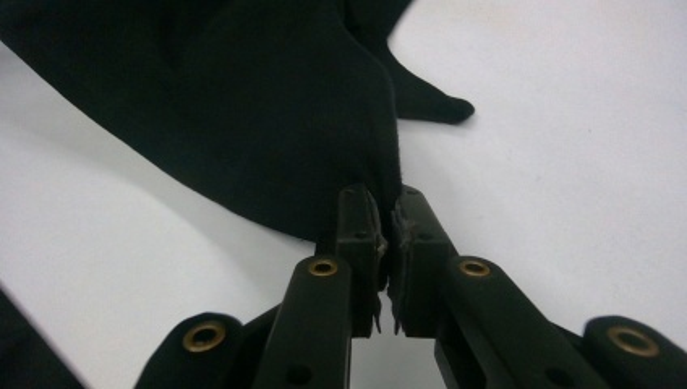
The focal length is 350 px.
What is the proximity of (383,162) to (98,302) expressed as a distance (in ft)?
0.513

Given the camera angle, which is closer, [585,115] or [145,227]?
[145,227]

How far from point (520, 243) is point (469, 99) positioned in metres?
0.106

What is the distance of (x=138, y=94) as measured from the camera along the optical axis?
19.2 centimetres

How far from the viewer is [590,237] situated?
179 millimetres

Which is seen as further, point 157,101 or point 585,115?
point 585,115

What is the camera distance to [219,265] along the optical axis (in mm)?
179

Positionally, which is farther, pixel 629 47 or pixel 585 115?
pixel 629 47

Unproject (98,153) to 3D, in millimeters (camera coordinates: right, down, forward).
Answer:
(-156, -26, 223)

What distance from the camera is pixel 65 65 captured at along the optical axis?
0.194m

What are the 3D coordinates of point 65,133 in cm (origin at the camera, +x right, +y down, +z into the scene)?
(-18.6, -4.0, 23.4)

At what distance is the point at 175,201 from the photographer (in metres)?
0.201

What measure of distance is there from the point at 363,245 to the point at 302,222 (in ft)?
0.317

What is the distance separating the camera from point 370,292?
0.254ft

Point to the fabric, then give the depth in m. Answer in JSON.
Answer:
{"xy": [268, 114], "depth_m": 0.176}

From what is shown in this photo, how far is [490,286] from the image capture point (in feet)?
0.215

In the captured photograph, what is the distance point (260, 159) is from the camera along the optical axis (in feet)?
0.570

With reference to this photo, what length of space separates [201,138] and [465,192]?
5.77 inches
